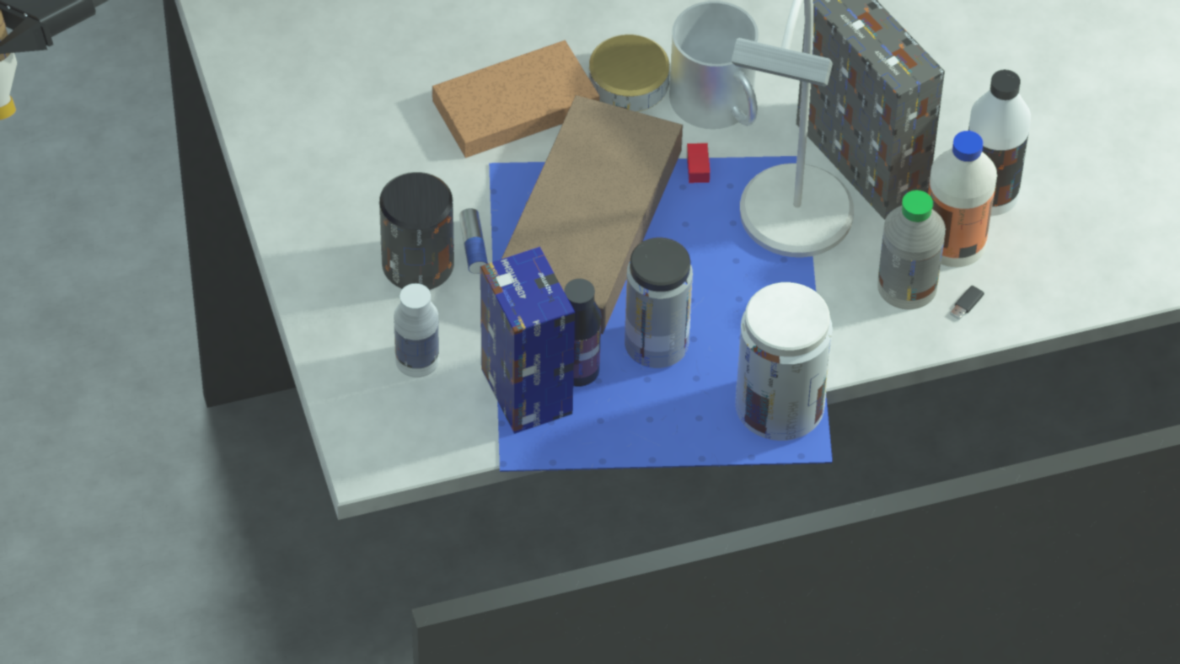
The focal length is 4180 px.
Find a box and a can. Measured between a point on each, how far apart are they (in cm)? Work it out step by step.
Box: pixel (512, 98), depth ~ 436.2 cm
Can: pixel (630, 72), depth ~ 437.4 cm
Offset in the image plane ~ 12.6 cm
Depth offset = 437.4 - 436.2 = 1.2 cm
Distance = sqrt(offset in the image plane**2 + depth offset**2) = sqrt(12.6**2 + 1.2**2) = 12.7 cm
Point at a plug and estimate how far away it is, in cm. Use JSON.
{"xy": [967, 302], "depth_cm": 423.5}
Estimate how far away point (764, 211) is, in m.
4.284
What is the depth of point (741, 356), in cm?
407.0
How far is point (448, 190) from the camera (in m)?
4.182
